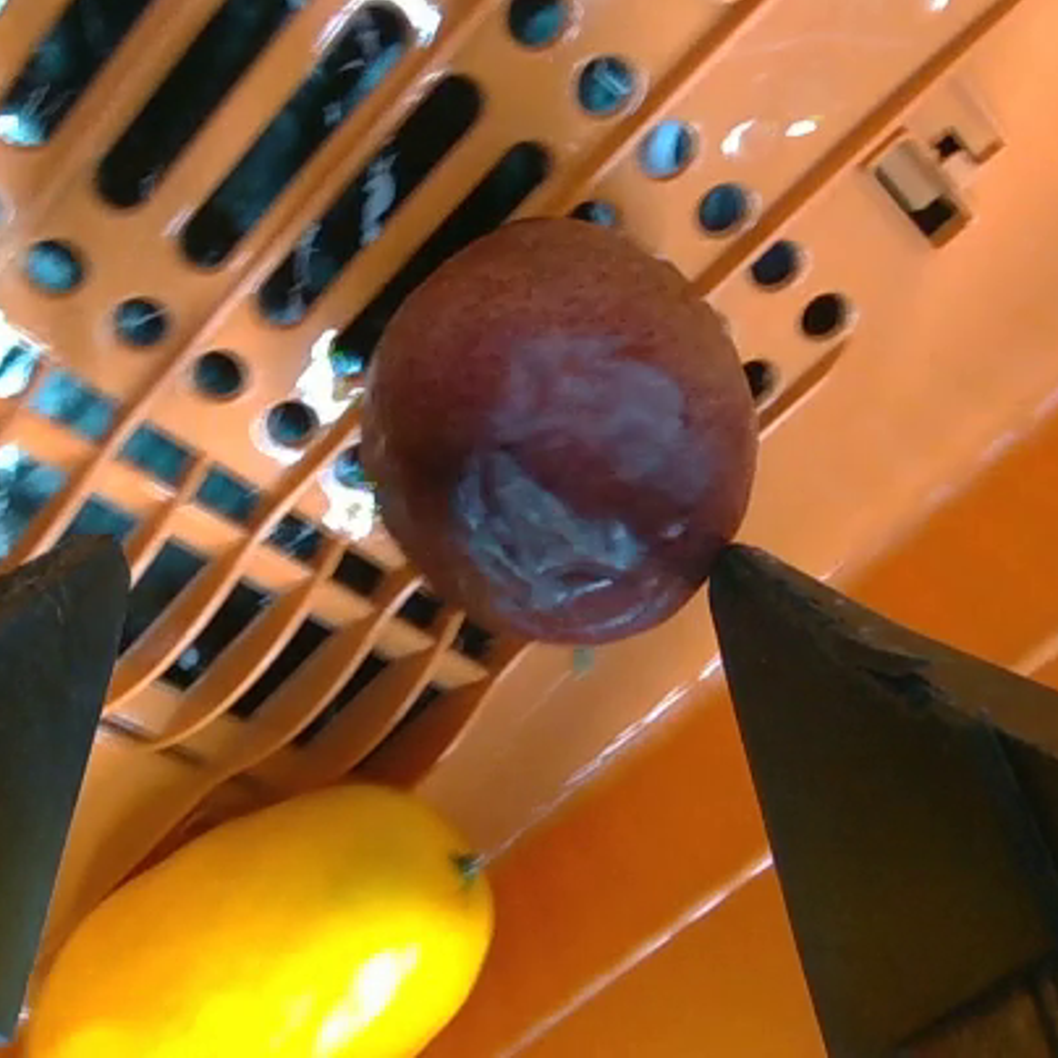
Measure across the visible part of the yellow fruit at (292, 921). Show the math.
Real size ≈ 8.1 cm
Edge pixels: (85, 921), (491, 921)
Size in the image = 491 - 85 = 406 px
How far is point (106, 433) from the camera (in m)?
0.18
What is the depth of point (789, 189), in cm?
17.5
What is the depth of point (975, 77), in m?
0.17
